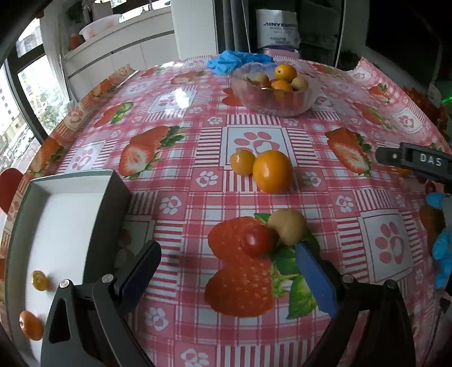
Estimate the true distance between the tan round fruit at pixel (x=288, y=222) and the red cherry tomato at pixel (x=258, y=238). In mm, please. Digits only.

22

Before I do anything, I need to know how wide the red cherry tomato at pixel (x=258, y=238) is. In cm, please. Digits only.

2.2

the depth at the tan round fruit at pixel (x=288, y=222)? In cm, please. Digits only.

10.6

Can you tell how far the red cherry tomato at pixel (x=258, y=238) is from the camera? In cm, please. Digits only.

10.3

